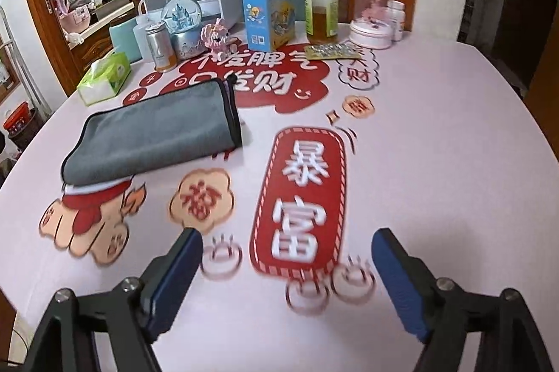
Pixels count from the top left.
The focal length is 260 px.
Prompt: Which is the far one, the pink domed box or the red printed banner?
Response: the pink domed box

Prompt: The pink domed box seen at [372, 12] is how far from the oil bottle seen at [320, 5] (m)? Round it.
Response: 0.13 metres

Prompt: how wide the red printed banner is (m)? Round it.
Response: 0.10 metres

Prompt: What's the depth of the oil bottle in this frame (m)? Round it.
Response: 0.48 metres

